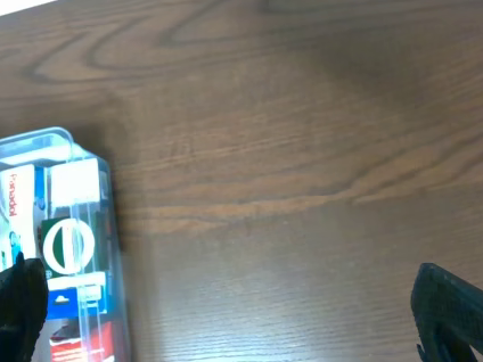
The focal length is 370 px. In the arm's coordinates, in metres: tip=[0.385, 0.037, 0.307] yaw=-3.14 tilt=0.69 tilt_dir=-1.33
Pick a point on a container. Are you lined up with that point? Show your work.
Container: at (33, 208)
Going straight down, the gripper lands at: (286, 257)
Offset right in the picture ≈ -0.263 m
Offset up in the picture ≈ 0.047 m
Picture right, in the arm's axes = (cos(yaw), sin(yaw)) = (cos(-3.14), sin(-3.14)) = (-1.000, -0.002)
Picture up, in the arm's axes = (-sin(yaw), cos(yaw)) = (0.002, -1.000)
Move = offset right × picture right + offset up × picture up = -0.263 × (-1.000, -0.002) + 0.047 × (0.002, -1.000) = (0.263, -0.046) m
Target = tip + move = (0.385, 0.037) + (0.263, -0.046) = (0.648, -0.009) m
Distance to move = √(0.263² + (-0.046)²) = 0.267 m
Lined up (within 0.02 m)? 0.267 ≥ 0.02, so no
